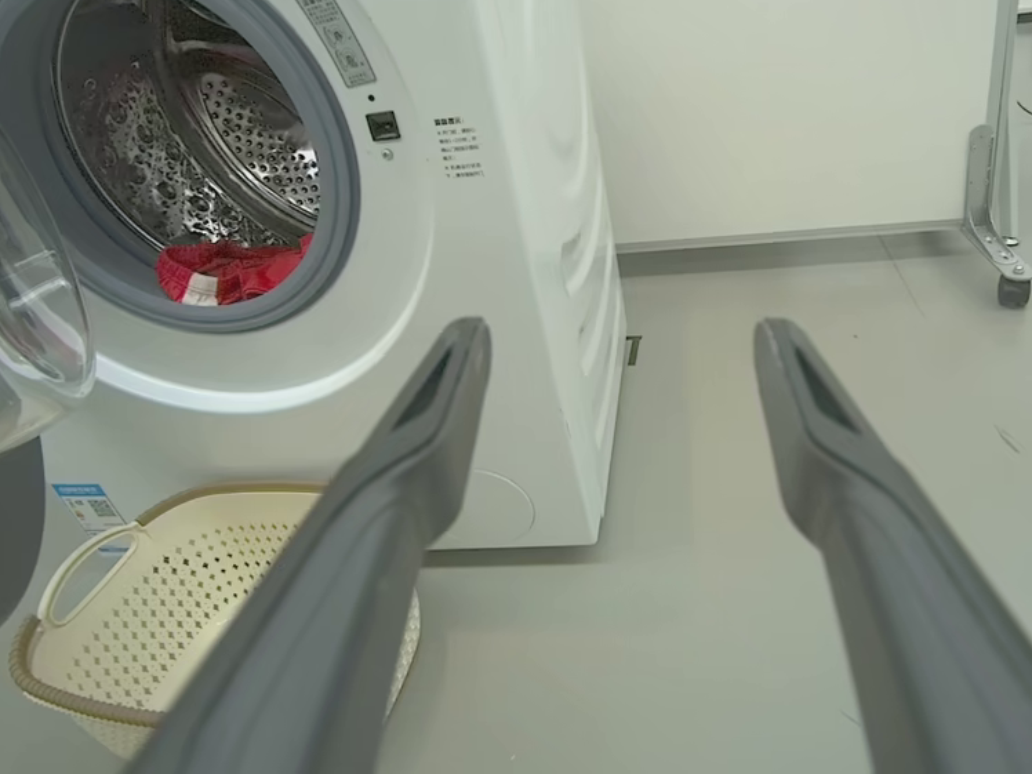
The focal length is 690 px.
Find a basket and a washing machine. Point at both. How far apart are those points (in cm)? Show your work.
Basket: pixel (169, 595), depth ≈ 64.7 cm
Washing machine: pixel (515, 124), depth ≈ 49.1 cm
Difference in the image plane ≈ 53.4 cm
Depth difference = 64.7 − 49.1 = 15.6 cm
Distance = √(difference in the image plane² + depth difference²) = √(53.4² + 15.6²) = 55.6 cm
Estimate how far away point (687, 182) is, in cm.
110.5
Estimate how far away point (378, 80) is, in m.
0.486
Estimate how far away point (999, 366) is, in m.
0.886
